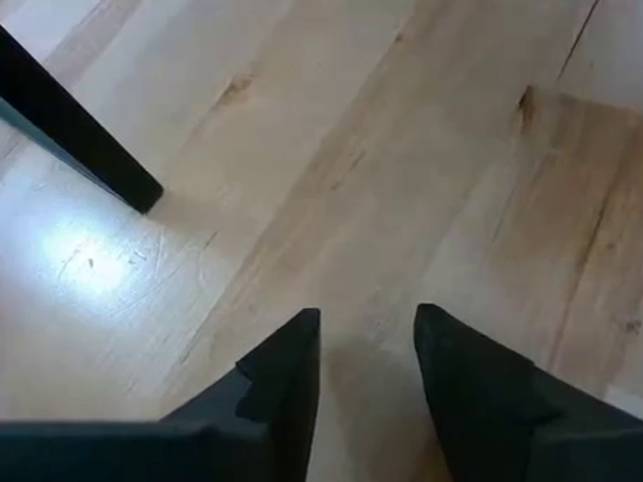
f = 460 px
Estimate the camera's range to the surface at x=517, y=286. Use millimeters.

Somewhere near 102 mm.

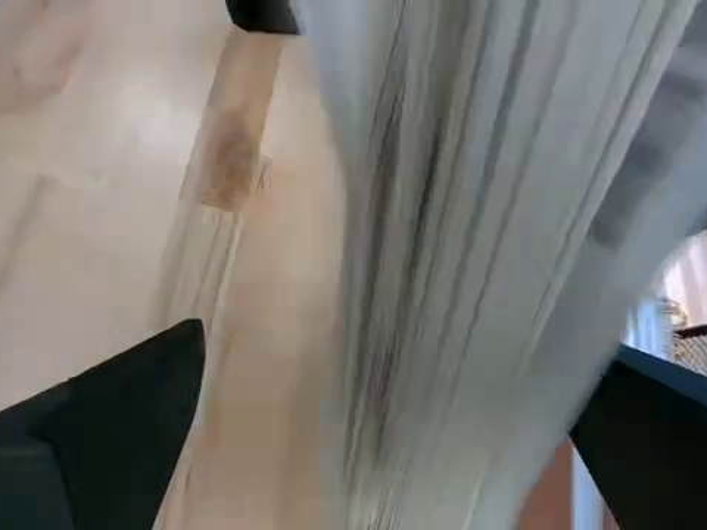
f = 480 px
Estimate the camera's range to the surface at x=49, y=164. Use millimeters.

Somewhere near 299 mm.

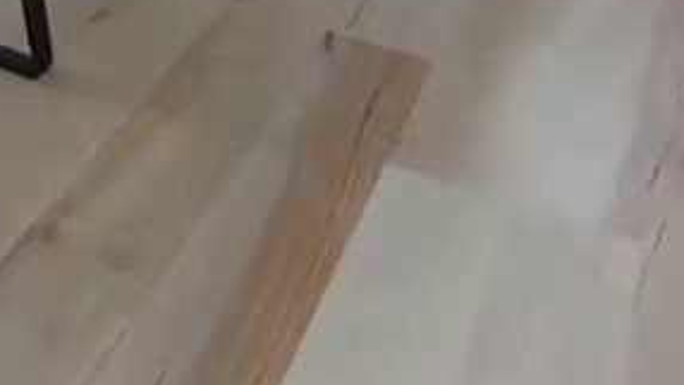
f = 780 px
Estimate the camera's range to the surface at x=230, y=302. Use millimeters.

Somewhere near 228 mm.

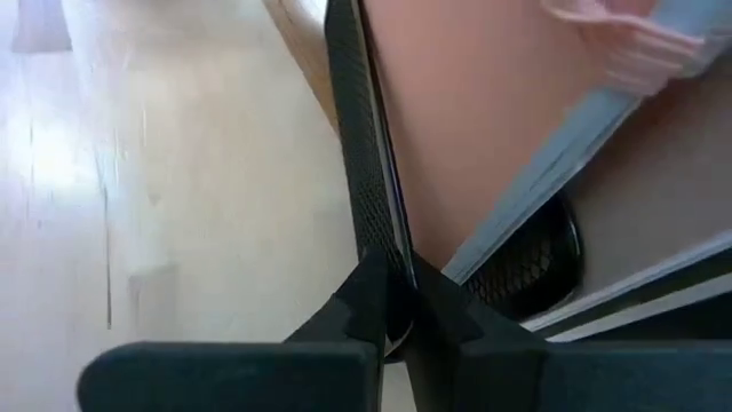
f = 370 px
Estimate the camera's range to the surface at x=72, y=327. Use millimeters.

Somewhere near 106 mm.

